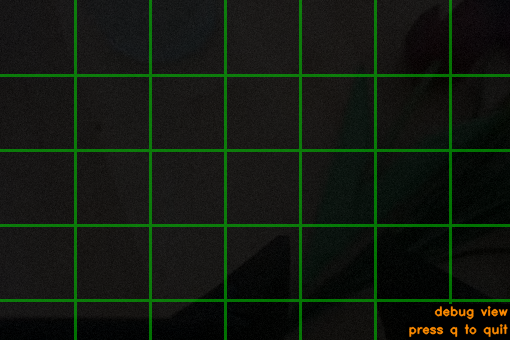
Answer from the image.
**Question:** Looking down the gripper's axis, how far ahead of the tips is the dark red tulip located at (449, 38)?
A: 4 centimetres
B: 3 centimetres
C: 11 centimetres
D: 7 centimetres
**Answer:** D: 7 centimetres

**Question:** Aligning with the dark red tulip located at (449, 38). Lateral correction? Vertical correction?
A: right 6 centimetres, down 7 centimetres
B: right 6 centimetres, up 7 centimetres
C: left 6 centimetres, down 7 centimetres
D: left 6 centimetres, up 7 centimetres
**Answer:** B: right 6 centimetres, up 7 centimetres

